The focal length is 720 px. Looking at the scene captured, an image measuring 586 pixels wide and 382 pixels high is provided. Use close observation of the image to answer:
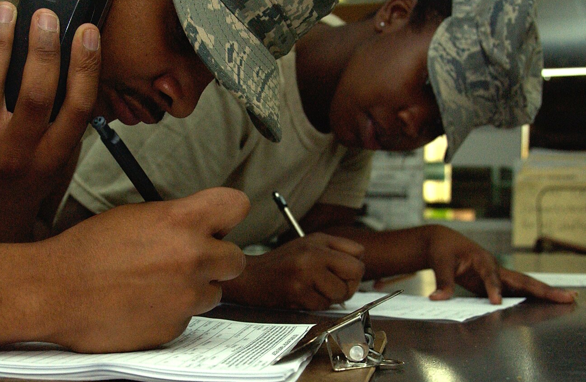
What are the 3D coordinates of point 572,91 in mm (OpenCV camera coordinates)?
(3616, -1288, 9672)

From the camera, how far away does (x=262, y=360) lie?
55 centimetres

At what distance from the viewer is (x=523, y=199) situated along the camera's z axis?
10.1 ft

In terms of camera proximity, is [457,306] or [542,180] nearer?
[457,306]

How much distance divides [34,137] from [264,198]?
2.24ft

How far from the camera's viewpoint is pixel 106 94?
77 centimetres

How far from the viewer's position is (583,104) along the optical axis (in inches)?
378

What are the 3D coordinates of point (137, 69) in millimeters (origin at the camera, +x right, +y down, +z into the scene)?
(-158, -123, 725)

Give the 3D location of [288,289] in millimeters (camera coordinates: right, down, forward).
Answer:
(-6, 133, 964)

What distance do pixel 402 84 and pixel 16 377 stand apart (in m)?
0.90

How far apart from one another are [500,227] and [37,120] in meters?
6.73

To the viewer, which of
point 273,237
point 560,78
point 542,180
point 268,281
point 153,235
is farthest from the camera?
point 560,78

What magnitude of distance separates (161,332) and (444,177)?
24.7ft

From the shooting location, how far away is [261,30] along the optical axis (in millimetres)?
746

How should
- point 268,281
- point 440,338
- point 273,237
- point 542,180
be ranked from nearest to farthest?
point 440,338
point 268,281
point 273,237
point 542,180

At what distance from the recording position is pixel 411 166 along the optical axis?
14.1ft

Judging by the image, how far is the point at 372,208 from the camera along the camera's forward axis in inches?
166

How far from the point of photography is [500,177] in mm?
8372

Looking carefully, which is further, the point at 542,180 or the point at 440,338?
the point at 542,180

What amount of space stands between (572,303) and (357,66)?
530mm

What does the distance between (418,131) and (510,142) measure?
555cm

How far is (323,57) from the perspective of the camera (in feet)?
4.46

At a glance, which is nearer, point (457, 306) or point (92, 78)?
point (92, 78)
